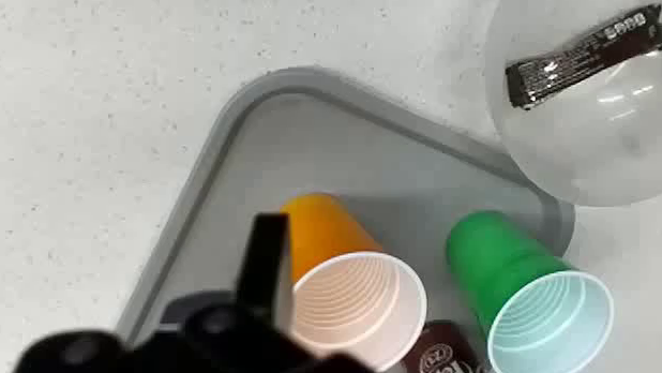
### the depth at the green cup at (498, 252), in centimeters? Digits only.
54.8

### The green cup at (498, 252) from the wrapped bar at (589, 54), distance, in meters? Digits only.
0.158

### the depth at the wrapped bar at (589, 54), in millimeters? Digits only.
556

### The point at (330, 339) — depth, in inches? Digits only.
20.6

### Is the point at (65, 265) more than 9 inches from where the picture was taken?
yep

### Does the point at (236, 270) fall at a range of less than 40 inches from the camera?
yep

